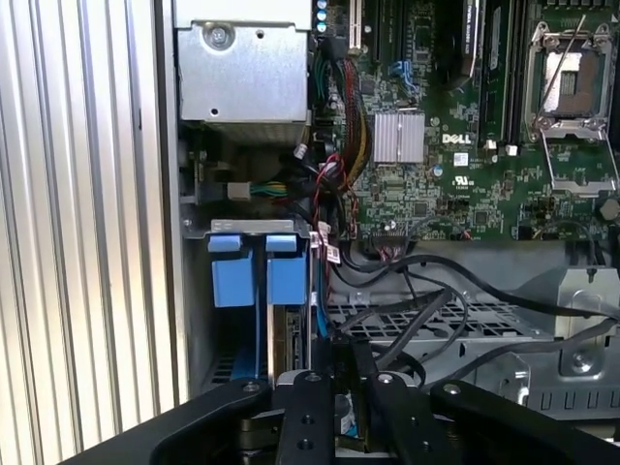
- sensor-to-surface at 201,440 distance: 9 cm
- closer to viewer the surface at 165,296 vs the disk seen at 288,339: the disk seen at 288,339
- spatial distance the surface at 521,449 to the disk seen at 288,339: 15 cm
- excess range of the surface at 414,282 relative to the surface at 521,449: 29 cm
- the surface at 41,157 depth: 34 cm
